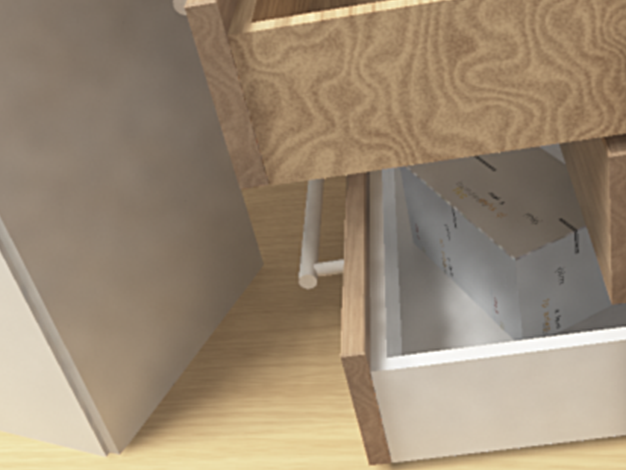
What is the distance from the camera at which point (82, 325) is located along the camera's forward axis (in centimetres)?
49.7

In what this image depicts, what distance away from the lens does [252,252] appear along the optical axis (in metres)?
0.64

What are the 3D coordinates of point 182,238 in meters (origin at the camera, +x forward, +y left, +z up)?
(0.568, 0.079, -0.002)

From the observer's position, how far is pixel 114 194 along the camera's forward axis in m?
0.51

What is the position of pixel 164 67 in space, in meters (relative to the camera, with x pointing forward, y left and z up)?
(0.536, 0.085, 0.096)

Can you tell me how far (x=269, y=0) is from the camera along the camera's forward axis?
15.60 inches

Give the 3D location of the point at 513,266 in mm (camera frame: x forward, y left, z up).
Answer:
(488, -107, -17)

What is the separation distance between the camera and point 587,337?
429 millimetres

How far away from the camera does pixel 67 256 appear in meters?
0.48

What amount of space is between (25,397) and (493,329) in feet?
0.89

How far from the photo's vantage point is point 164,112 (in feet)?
1.77

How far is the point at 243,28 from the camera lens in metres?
0.35

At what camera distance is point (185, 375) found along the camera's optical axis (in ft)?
1.90
